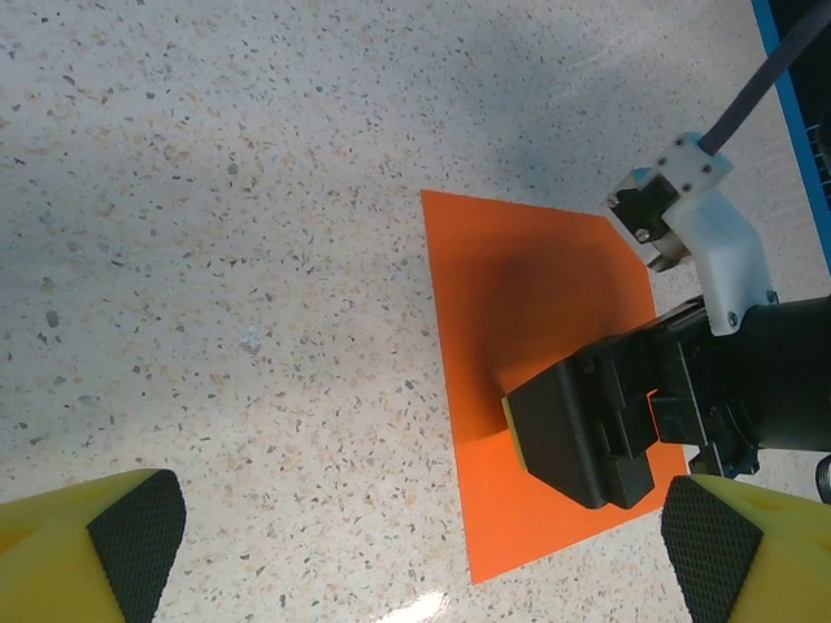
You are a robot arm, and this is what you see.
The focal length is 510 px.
Along the gripper's pointing direction, the orange paper at 535,282 lies ahead of the fingertips by 200 millimetres.
The left/right displacement of the orange paper at 535,282 relative to the tool tip is 64 millimetres right.
